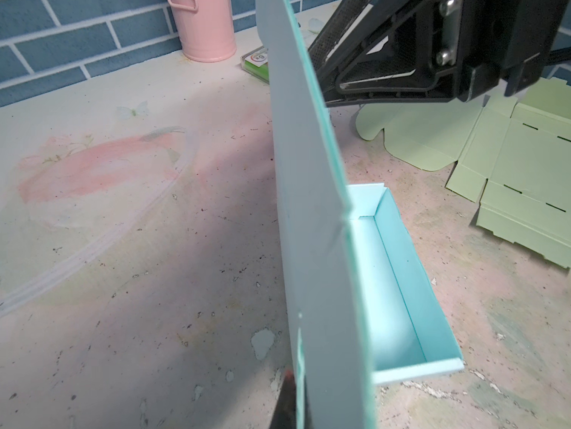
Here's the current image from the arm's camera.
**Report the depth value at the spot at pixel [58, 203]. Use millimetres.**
Its depth is about 284 mm.

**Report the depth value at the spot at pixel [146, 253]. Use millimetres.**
Its depth is about 247 mm.

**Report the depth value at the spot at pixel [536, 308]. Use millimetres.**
Its depth is about 211 mm.

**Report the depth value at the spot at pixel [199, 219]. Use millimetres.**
Its depth is about 270 mm.

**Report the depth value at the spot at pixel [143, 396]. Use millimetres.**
Its depth is about 178 mm.

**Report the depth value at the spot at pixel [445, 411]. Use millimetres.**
Its depth is about 168 mm.

